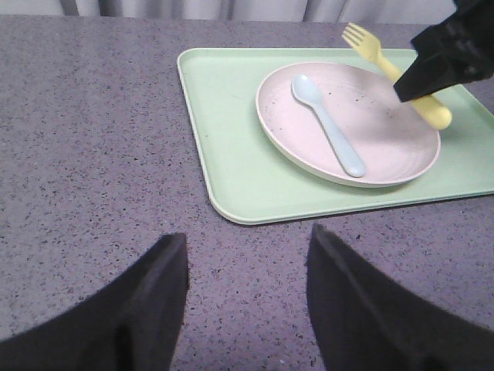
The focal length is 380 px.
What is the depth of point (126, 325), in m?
0.071
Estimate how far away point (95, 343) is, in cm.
6.3
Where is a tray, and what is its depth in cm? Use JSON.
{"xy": [256, 187], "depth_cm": 35.3}
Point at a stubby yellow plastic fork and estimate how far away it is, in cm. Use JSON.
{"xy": [366, 44], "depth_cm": 41.5}
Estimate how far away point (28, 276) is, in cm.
26.6
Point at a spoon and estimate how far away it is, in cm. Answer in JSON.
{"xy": [306, 92], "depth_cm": 45.0}
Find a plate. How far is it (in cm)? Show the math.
Position in the image: (398, 147)
Edges: (256, 95), (437, 155)
Span in the image = √((437 - 256)² + (155 - 95)²) = 191 px
True span ≈ 19.3 cm
Distance from the camera = focal length × true span / span in the image = 380 × 19.3 / 191 = 38.4 cm
